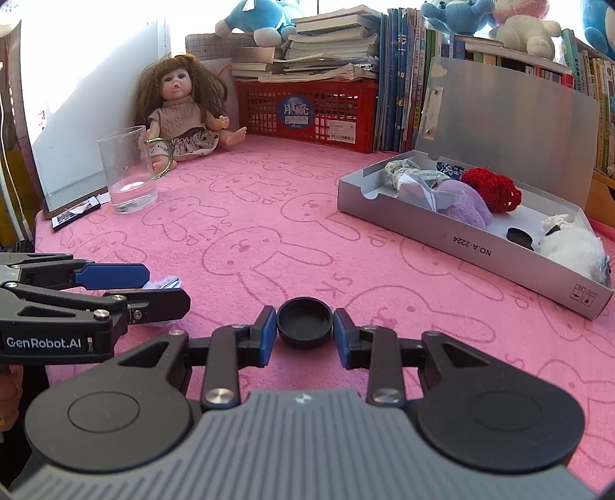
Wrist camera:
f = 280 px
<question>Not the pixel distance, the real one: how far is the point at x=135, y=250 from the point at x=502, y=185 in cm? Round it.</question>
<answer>Around 42 centimetres.</answer>
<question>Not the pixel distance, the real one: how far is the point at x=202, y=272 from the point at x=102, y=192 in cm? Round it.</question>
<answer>Around 32 centimetres.</answer>
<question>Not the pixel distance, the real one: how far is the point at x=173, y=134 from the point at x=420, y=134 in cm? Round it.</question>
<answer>Around 46 centimetres.</answer>
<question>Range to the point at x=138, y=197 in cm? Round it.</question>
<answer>Around 33 centimetres.</answer>
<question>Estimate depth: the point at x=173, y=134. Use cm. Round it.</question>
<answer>Around 49 centimetres.</answer>
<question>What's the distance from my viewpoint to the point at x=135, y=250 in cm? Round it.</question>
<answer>Around 25 centimetres.</answer>
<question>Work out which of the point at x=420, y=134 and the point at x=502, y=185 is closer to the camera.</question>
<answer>The point at x=502, y=185.</answer>
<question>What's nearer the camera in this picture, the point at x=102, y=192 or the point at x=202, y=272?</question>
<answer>The point at x=202, y=272.</answer>
